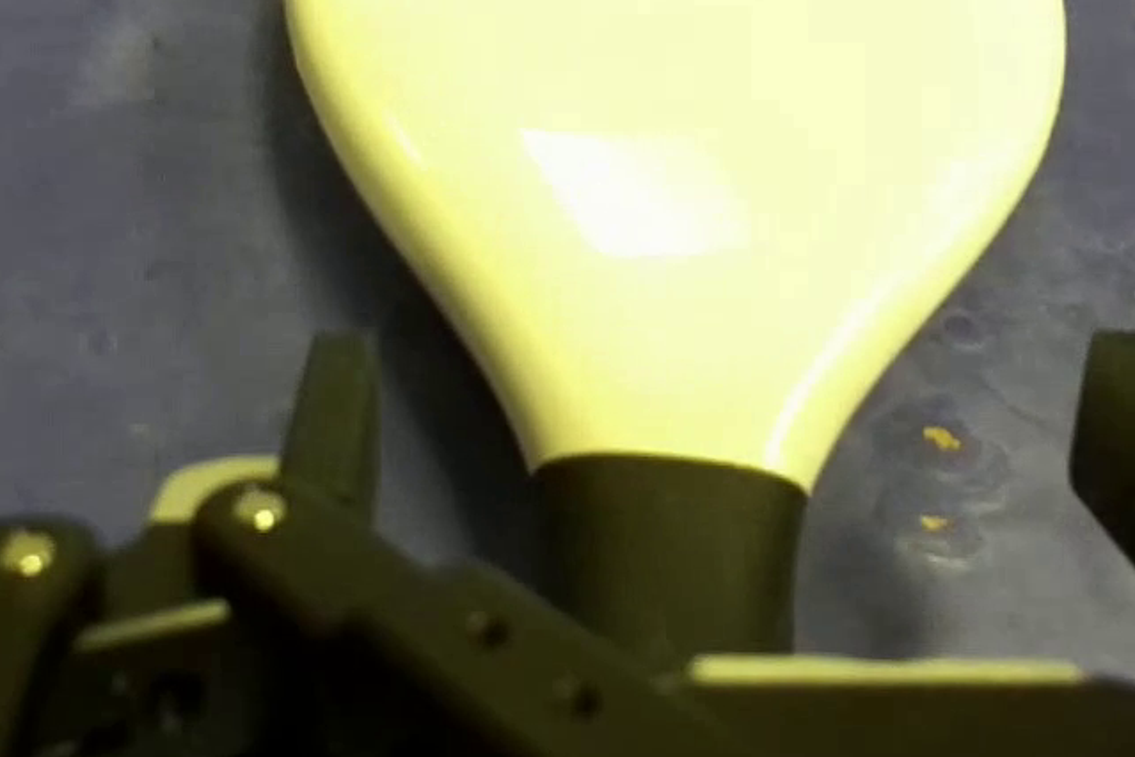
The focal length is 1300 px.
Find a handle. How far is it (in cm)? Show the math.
Pixel: (668, 526)
Edges: (549, 551), (792, 575)
Span in the image = sqrt((792 - 549)^2 + (575 - 551)^2) = 244 px
Actual span ≈ 3.1 cm
Distance = focal length * actual span / span in the image = 1300 * 3.1 / 244 = 16.5 cm
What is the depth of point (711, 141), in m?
0.202
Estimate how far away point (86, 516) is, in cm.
19.3
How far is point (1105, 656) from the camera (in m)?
0.188
